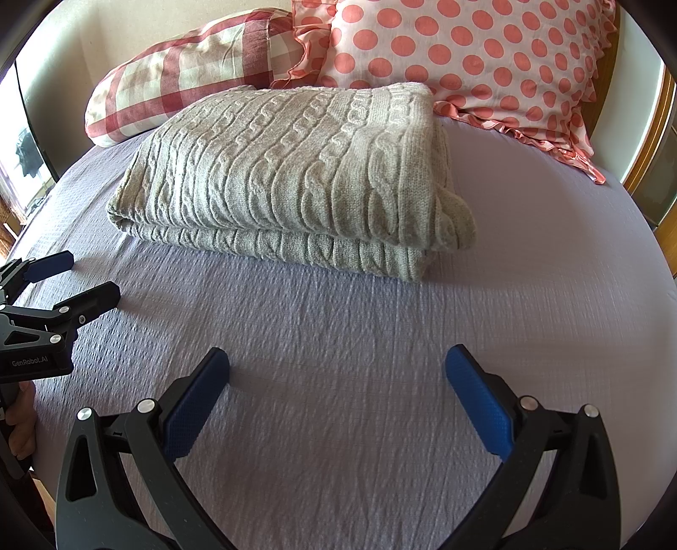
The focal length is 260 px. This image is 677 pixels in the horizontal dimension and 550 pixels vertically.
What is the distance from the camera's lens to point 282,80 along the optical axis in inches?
10.40

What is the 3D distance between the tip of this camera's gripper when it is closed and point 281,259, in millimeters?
55

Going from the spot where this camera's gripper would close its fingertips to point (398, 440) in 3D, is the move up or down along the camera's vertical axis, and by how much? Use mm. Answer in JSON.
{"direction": "down", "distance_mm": 29}

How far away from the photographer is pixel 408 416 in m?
0.10

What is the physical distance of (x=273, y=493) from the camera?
0.242ft

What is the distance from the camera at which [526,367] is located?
108 mm

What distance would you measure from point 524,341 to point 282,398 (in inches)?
5.05

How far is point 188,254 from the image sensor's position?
138 mm

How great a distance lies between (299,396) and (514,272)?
0.15m

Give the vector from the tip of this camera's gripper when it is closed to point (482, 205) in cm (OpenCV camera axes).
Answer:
(11.1, -9.4, 4.8)

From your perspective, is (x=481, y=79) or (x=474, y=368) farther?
(x=481, y=79)

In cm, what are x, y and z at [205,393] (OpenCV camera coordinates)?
(-4.8, 4.1, 8.0)

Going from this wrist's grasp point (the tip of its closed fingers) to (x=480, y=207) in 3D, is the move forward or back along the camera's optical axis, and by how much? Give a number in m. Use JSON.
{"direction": "forward", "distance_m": 0.047}

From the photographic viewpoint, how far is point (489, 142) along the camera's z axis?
254 mm

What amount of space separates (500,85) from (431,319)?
34.1cm

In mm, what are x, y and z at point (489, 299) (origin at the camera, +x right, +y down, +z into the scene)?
(86, 11, 131)

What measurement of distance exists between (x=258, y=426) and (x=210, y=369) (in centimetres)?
2.9

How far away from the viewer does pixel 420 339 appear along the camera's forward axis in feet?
0.38

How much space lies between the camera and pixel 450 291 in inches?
5.22

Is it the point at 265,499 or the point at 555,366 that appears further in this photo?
the point at 555,366

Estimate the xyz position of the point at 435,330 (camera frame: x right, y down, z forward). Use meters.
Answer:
(0.047, 0.024, 0.119)

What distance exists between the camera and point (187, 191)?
11.3cm

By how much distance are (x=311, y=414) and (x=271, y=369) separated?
0.03 m

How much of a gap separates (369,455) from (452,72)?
38.5 cm

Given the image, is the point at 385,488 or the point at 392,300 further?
the point at 392,300

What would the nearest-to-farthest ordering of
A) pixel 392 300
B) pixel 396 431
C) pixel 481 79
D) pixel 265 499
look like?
pixel 265 499 < pixel 396 431 < pixel 392 300 < pixel 481 79

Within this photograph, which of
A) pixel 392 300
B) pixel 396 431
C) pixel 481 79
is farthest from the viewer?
pixel 481 79
